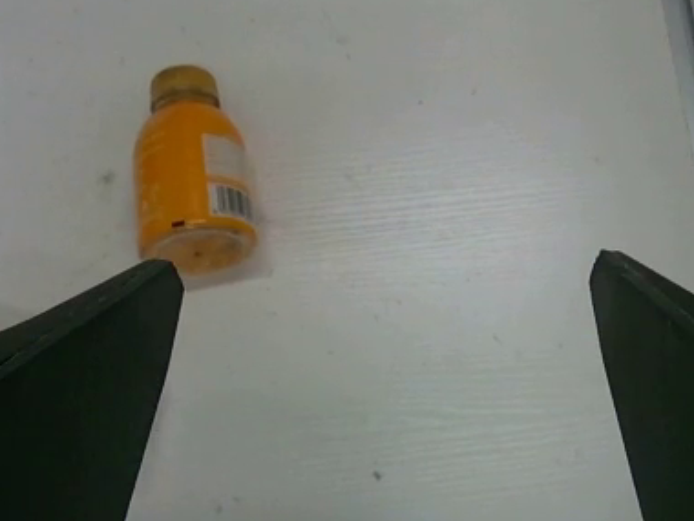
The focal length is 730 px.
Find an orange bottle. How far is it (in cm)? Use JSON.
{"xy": [196, 211], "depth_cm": 36.4}
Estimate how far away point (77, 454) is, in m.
0.105
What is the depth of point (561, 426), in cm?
41.8
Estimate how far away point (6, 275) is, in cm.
42.2
